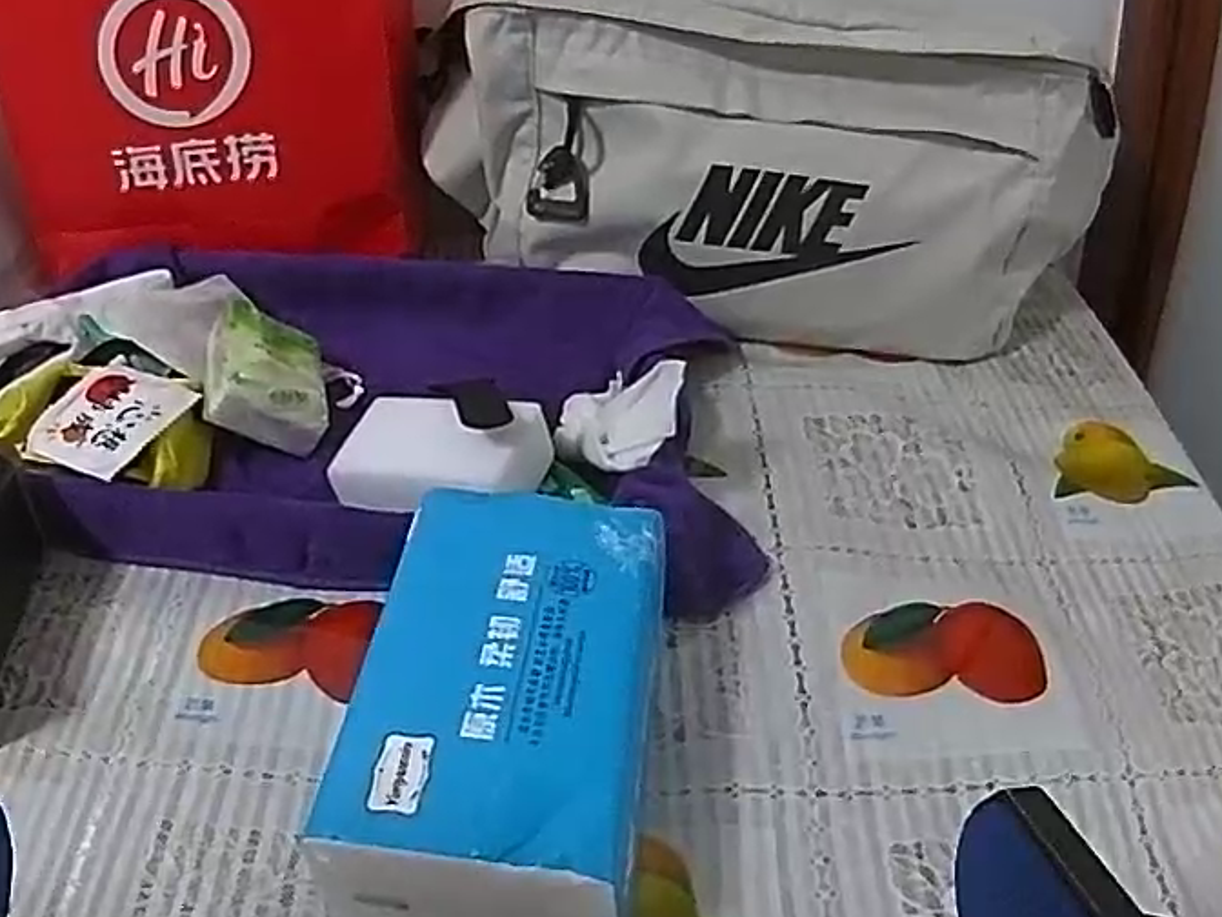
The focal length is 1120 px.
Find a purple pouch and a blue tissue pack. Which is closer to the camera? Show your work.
Purple pouch: pixel (220, 530), depth ≈ 44.8 cm
Blue tissue pack: pixel (506, 706), depth ≈ 32.3 cm
Comparison: 32.3 < 44.8
Closer to the camera: blue tissue pack
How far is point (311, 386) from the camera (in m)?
0.516
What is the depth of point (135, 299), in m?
0.557
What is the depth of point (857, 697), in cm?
39.1
